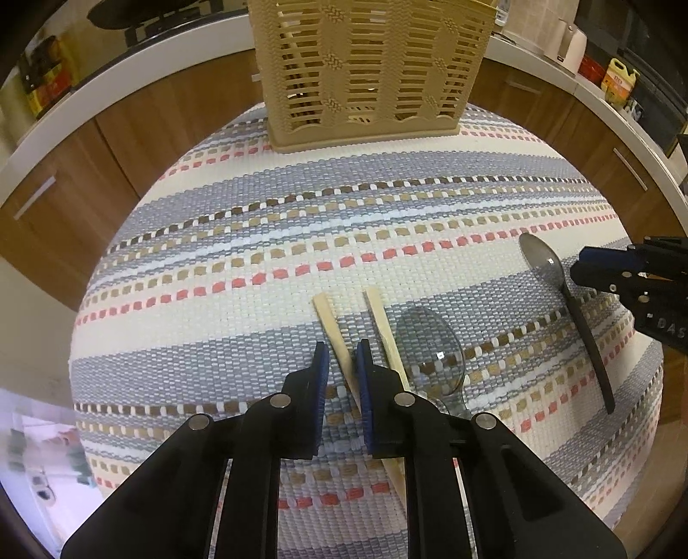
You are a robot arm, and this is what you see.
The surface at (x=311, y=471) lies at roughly 10.4 cm from the camera.
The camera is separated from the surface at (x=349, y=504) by 9.7 cm.
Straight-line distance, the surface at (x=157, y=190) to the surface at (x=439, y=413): 25.1 cm.
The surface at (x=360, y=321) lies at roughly 13.7 cm from the camera.
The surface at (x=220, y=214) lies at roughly 16.5 cm from the camera.
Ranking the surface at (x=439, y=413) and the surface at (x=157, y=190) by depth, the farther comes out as the surface at (x=157, y=190).
